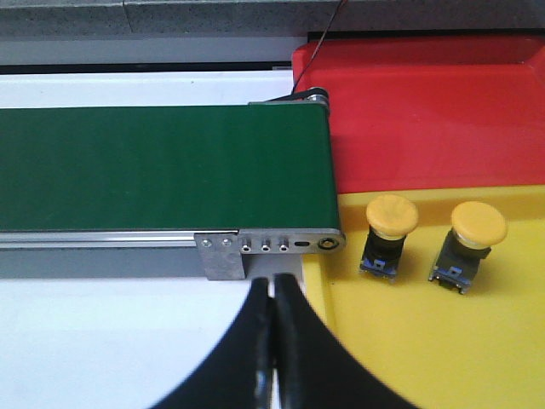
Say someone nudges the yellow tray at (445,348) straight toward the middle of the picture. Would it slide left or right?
Left
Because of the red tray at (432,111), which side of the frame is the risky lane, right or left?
Right
